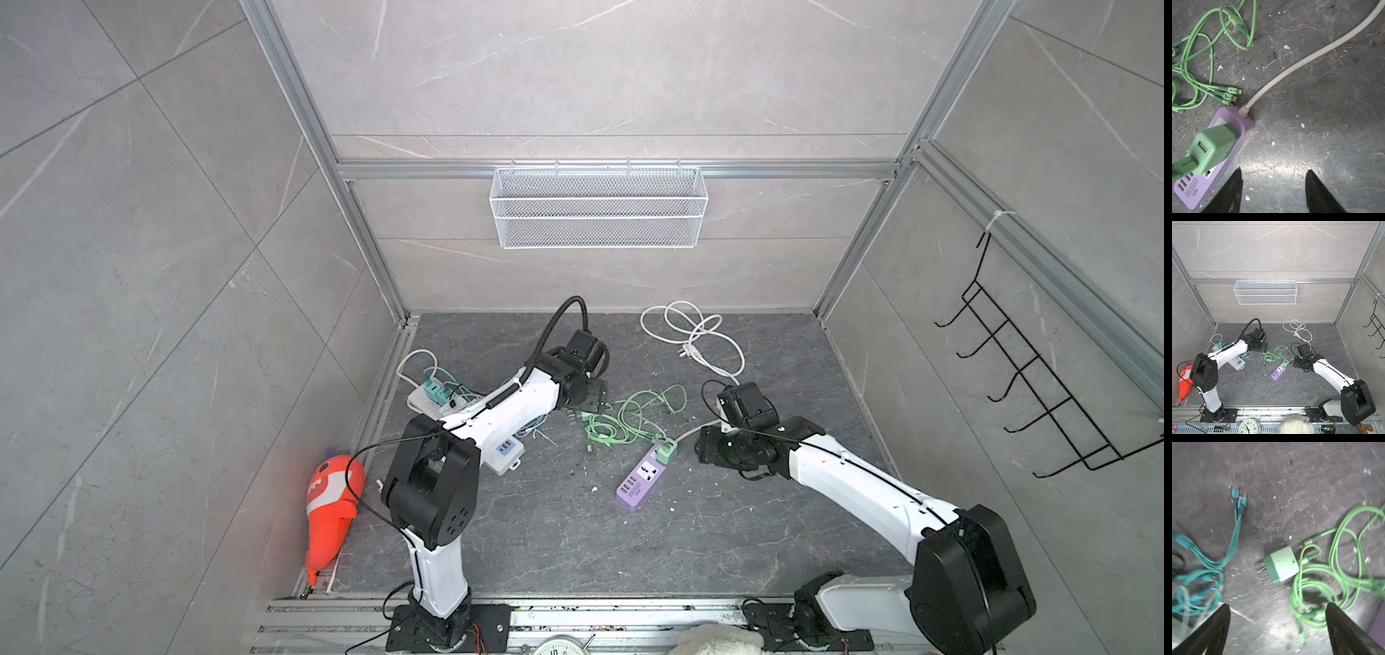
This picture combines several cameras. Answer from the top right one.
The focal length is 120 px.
What is the remaining forward travel for the fingers to reach the charger at pixel (1214, 149) in inches? 0.9
If you want to line up with the charger at pixel (1214, 149), is it a left or a right move? left
